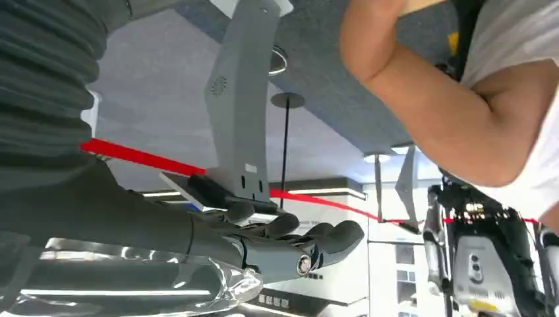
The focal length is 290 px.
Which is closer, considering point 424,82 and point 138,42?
point 424,82

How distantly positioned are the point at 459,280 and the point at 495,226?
31.7cm

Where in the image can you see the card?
(187, 188)

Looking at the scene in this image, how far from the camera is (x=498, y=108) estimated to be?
0.448 metres

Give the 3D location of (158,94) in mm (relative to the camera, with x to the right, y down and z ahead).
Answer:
(-953, -516, 2229)

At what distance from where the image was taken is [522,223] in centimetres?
134.1

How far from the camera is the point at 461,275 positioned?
54.96 inches

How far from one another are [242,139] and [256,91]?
0.227 m

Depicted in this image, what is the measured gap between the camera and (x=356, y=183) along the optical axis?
4907 mm

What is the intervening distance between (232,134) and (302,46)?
0.861 meters

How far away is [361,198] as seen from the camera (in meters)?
4.927

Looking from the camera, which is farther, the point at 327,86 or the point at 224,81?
the point at 327,86

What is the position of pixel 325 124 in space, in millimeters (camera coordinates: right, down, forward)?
(447, -350, 2778)

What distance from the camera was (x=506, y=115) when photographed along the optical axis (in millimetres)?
438

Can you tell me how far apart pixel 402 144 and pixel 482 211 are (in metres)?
1.894

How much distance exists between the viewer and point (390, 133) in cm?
295.9

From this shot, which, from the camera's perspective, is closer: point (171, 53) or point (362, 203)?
point (171, 53)

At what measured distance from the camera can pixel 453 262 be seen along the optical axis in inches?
57.10
